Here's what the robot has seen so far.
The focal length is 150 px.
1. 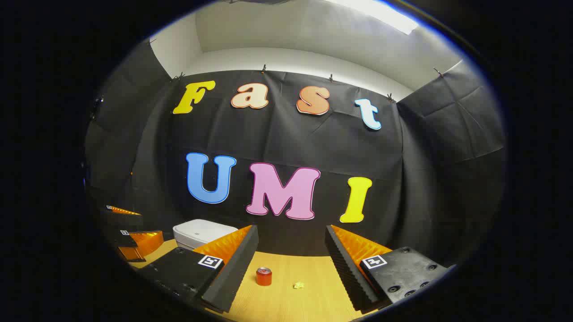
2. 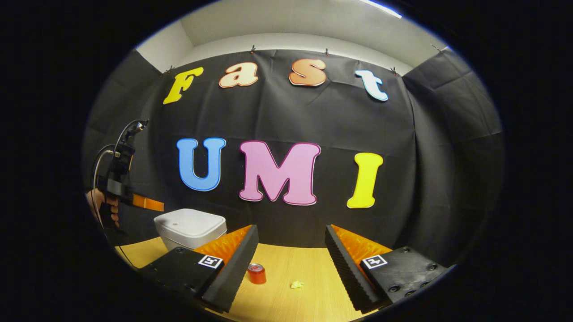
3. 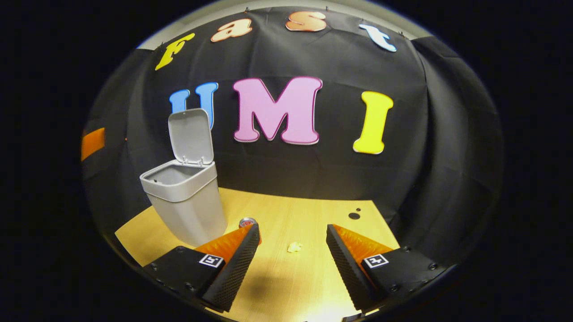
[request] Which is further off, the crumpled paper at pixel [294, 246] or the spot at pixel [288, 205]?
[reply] the spot at pixel [288, 205]
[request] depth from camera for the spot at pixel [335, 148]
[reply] 23.4 inches
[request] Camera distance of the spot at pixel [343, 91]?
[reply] 18.8 inches
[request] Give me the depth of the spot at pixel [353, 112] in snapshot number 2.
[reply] 24.4 inches
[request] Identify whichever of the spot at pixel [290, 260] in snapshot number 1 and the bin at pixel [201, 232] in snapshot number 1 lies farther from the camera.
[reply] the spot at pixel [290, 260] in snapshot number 1
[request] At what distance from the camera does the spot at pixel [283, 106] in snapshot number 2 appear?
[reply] 25.1 inches
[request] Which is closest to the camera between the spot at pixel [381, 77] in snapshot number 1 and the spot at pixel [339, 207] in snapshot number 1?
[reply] the spot at pixel [339, 207] in snapshot number 1
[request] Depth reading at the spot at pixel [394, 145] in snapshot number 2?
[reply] 24.0 inches
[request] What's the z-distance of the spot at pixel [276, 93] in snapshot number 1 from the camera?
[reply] 31.0 inches
